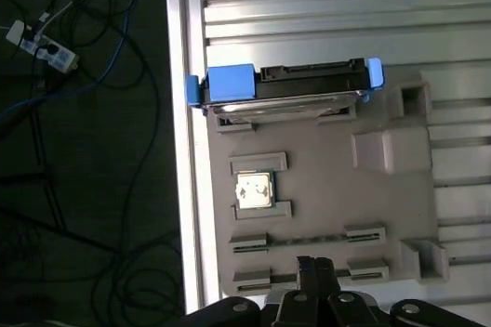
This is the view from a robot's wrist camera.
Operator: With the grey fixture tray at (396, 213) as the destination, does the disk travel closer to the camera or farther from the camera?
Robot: farther
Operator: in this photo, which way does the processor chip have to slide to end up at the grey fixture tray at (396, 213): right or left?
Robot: right
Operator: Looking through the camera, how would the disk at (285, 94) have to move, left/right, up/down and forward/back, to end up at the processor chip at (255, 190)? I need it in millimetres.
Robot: left: 28 mm, down: 78 mm, forward: 132 mm
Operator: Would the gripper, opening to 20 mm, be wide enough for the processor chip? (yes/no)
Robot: no
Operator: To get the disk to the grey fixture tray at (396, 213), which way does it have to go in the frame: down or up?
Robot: down
